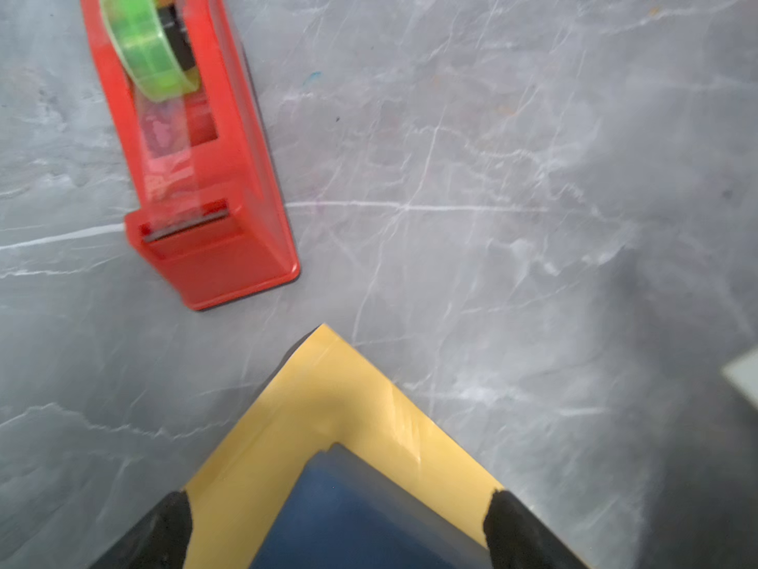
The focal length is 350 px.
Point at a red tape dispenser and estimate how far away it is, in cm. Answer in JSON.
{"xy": [209, 216], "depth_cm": 12.2}
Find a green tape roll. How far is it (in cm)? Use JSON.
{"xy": [149, 47], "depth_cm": 13.3}
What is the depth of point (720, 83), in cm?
18.8
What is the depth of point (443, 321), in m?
0.174
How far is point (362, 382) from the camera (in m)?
0.168
